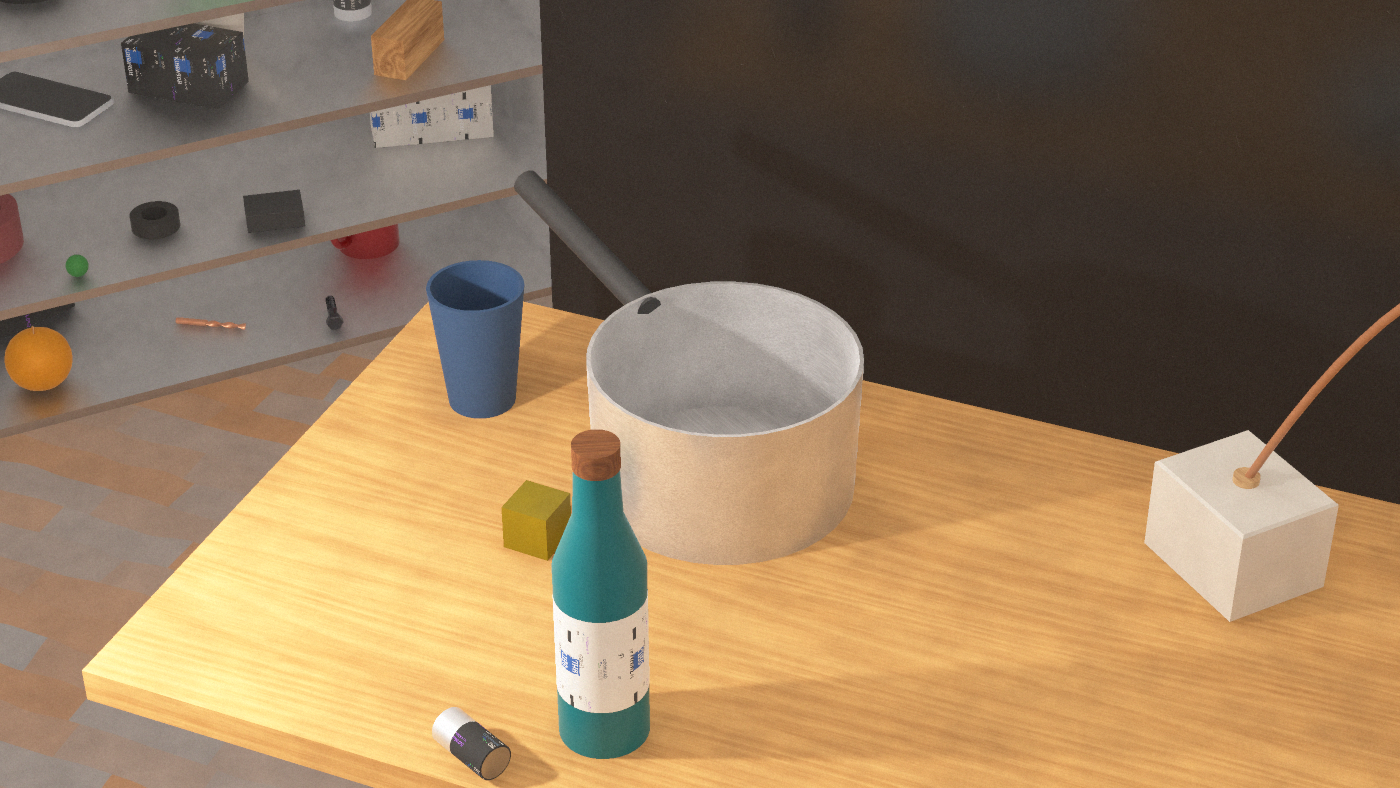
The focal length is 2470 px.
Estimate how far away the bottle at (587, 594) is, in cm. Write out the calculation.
Physical size ~ 5.8 cm
Edges: (553, 596), (647, 592)
Size in pixels = sqrt((647 - 553)**2 + (596 - 592)**2) = 94 px
Distance = focal length * physical size / size in pixels = 2470 * 5.8 / 94 = 152.4 cm
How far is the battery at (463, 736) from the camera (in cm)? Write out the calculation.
Physical size ~ 5.6 cm
Edges: (438, 716), (503, 769)
Size in pixels = sqrt((503 - 438)**2 + (769 - 716)**2) = 84 px
Distance = focal length * physical size / size in pixels = 2470 * 5.6 / 84 = 164.7 cm
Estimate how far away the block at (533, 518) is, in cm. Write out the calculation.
Physical size ~ 5.0 cm
Edges: (523, 552), (544, 485)
Size in pixels = sqrt((544 - 523)**2 + (552 - 485)**2) = 70 px
Distance = focal length * physical size / size in pixels = 2470 * 5.0 / 70 = 176.4 cm
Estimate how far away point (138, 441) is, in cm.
294.7
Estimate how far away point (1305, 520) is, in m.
1.687
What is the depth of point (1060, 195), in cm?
204.8
